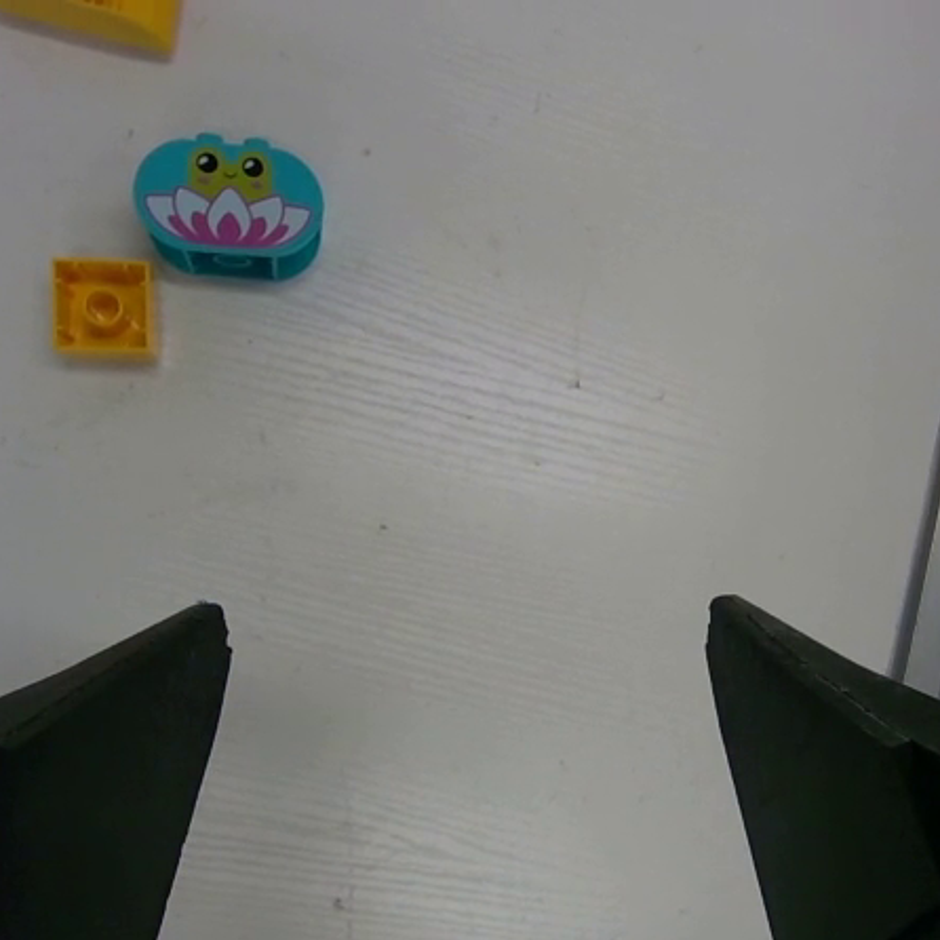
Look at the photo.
Query: Is the small orange tile at (106,308) too wide for the robot's fingers, which open to 6.5 centimetres? True or false?
Result: False
Query: Please say which way the small orange tile at (106,308) must be moved horizontally for it to be centred in this photo.
Result: right
